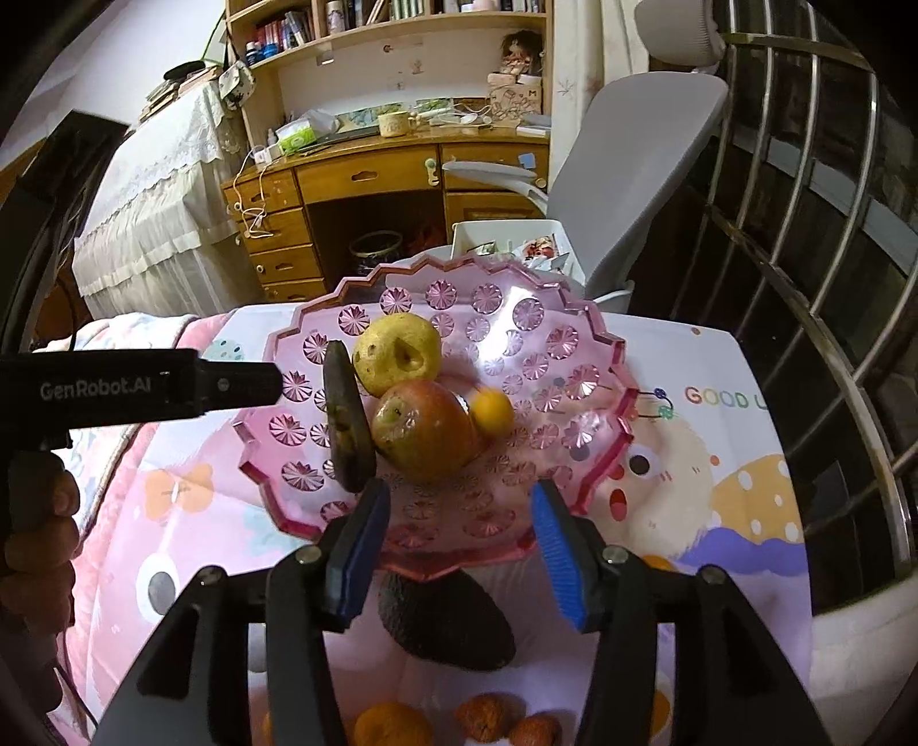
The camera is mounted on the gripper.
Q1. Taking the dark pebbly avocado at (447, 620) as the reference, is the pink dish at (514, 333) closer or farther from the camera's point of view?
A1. Farther.

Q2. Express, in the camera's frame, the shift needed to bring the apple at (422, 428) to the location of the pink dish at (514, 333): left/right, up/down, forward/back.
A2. Right 70 millimeters / up 75 millimeters / forward 88 millimeters.

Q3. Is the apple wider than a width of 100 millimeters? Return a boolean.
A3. False

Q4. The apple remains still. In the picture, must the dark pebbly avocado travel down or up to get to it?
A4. Up.

